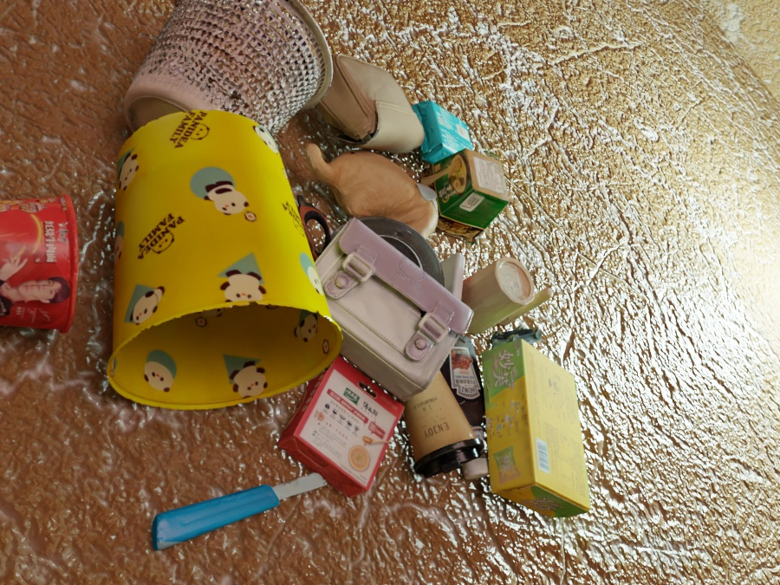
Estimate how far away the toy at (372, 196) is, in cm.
113.8
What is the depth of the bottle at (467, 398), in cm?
108.4
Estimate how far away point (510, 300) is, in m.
1.143
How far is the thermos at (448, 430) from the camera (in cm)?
101.5
